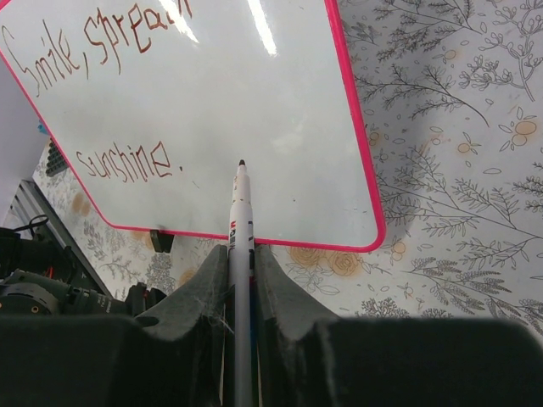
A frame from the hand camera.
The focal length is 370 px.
Q1. What's the distance to the spot at pixel 124,128 from the camera position? Round it. Spell it out.
A1. Thirty-eight centimetres.

Q2. Check whether the spot at pixel 63,264 lies at a greater depth than the spot at pixel 140,142.
A2. Yes.

Q3. Distance between the spot at pixel 485,150 and the spot at pixel 140,142 please
Round it. Spell it out.
A3. Thirty-two centimetres.

Q4. Measure the spot at pixel 63,264 to the spot at pixel 124,128, straight line. Round it. Spell it out.
A4. Thirty-nine centimetres.

